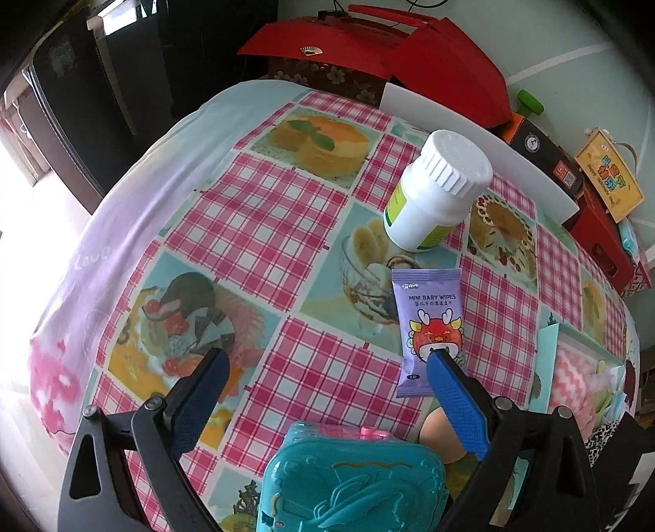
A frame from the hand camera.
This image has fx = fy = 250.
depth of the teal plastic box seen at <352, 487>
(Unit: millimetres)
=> Approximately 71 mm.
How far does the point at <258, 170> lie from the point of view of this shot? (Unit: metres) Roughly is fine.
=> Approximately 0.22 m.
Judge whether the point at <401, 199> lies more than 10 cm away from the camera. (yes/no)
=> Yes.
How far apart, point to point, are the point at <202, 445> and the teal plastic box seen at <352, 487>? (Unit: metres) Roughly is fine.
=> Approximately 0.12 m.
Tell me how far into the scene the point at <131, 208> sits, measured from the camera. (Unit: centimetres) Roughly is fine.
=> Approximately 19 cm.
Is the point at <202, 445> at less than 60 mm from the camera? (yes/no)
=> No.
